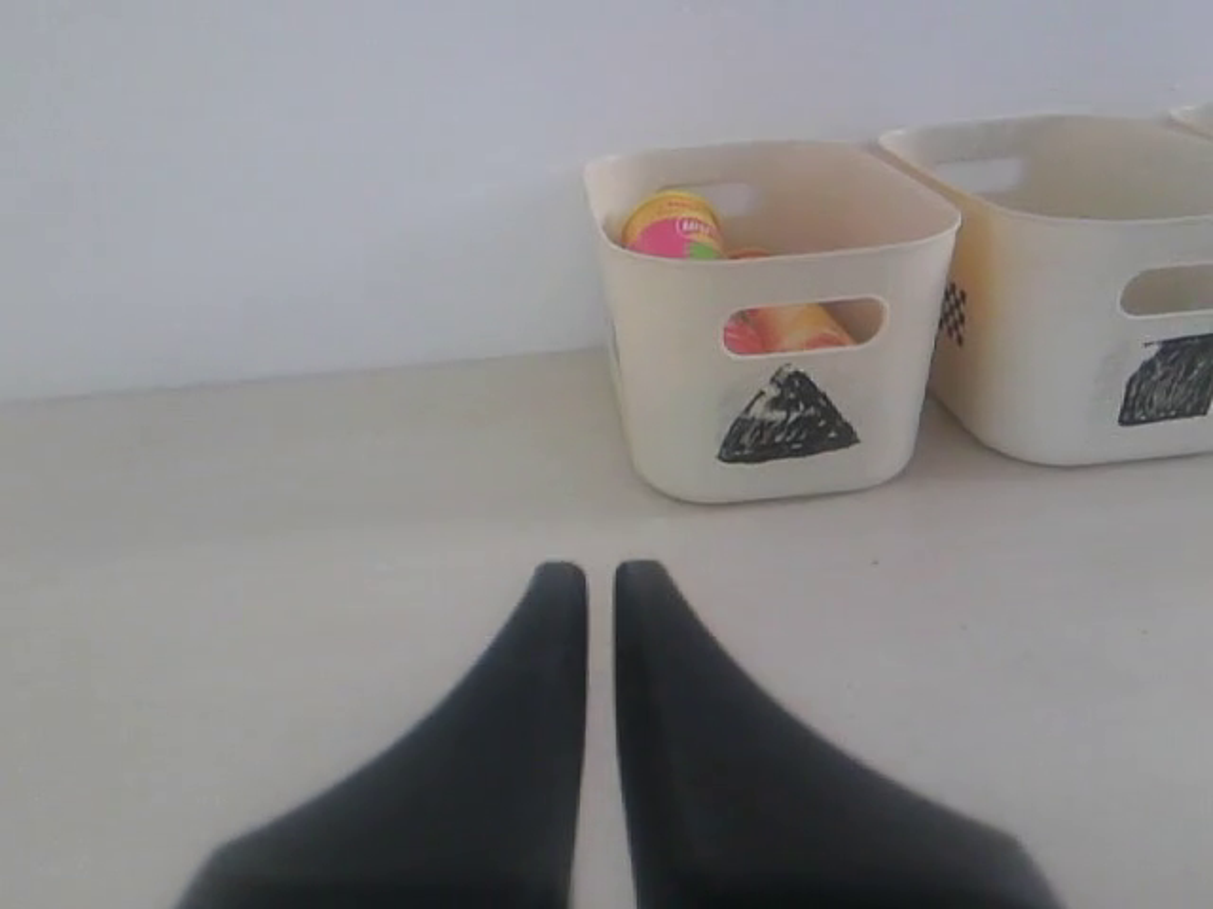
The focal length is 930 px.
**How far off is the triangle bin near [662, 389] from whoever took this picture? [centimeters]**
46.7

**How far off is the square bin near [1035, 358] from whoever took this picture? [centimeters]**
48.1

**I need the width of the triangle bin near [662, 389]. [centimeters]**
16.1

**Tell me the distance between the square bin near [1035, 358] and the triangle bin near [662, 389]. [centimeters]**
19.3

